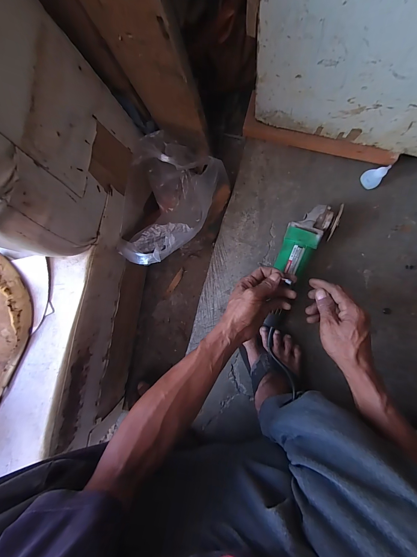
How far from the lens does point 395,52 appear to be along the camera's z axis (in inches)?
11.44

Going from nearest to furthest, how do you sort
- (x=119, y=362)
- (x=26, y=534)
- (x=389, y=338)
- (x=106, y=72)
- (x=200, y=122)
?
(x=26, y=534), (x=106, y=72), (x=200, y=122), (x=389, y=338), (x=119, y=362)

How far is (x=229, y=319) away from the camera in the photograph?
40.3cm

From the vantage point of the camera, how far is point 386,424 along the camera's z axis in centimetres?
32.1

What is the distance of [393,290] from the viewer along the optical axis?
0.522 meters

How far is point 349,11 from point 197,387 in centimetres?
47.0

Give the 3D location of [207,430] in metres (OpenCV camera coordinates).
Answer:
(-0.001, 0.341, 0.570)

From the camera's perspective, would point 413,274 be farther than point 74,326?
Yes

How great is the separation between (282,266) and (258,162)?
235mm

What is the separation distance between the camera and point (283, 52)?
13.10 inches

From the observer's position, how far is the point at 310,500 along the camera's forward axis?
25.9 centimetres

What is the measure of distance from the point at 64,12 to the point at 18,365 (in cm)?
51.5

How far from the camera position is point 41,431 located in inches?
16.90

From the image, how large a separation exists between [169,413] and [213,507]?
0.431 feet

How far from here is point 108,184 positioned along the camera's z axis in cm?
46.0

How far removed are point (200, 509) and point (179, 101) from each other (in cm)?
60.9

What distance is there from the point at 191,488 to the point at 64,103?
22.07 inches

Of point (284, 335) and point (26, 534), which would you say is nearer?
point (26, 534)

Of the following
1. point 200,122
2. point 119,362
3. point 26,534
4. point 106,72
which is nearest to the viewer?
point 26,534

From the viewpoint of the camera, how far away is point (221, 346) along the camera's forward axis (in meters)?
0.396

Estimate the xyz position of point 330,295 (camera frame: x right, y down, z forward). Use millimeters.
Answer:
(192, 26, 403)

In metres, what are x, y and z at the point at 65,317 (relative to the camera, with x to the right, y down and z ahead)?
(-0.247, 0.067, 0.440)

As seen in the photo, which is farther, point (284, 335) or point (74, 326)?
point (284, 335)
